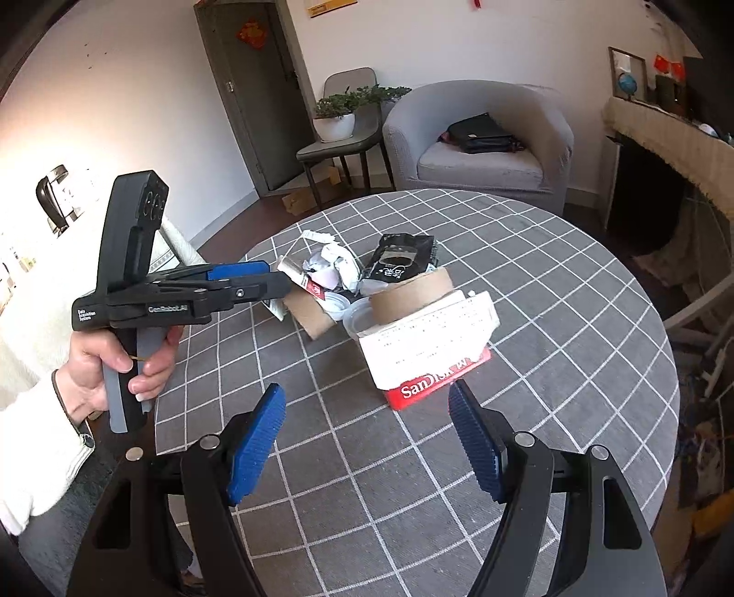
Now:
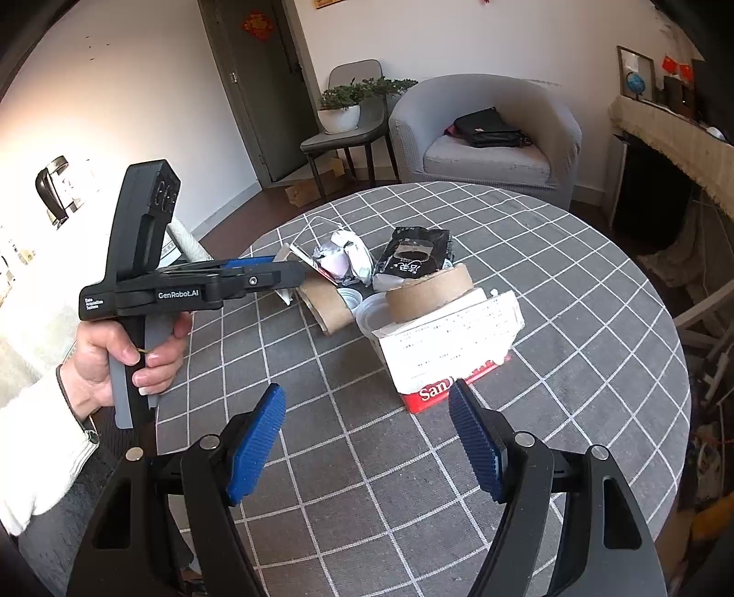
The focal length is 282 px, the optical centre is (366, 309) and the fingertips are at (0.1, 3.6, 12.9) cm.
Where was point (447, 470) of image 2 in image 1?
[428, 465]
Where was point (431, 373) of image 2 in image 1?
[409, 370]
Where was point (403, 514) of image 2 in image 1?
[386, 506]
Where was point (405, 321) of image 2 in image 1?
[387, 322]
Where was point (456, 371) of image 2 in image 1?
[434, 369]
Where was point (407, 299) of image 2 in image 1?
[388, 301]
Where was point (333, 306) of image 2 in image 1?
[317, 313]
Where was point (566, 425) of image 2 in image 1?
[547, 421]
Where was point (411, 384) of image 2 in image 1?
[390, 380]
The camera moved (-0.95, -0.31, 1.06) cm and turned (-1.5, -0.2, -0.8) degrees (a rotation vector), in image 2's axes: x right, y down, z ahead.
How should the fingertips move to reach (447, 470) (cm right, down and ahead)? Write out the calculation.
In image 1: (428, 465)
Lens distortion: too large to triangulate
Estimated depth ≈ 12.9 cm
Right of the camera ≈ 4.4 cm
Down from the camera ≈ 8.7 cm
From the fingertips = (right, down, depth) - fingertips = (4.4, 8.7, 12.9) - (0.1, 3.6, 12.9) = (4.3, 5.1, 0.0) cm
Between the fingers? no
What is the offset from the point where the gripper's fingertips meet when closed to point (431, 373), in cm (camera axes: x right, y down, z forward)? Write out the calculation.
In image 1: (409, 370)
Lens distortion: too large to triangulate
Estimated depth ≈ 13.1 cm
Right of the camera ≈ 3.1 cm
Down from the camera ≈ 3.1 cm
From the fingertips = (right, down, depth) - fingertips = (3.1, 3.1, 13.1) - (0.1, 3.6, 12.9) = (3.0, -0.5, 0.2) cm
Between the fingers? maybe
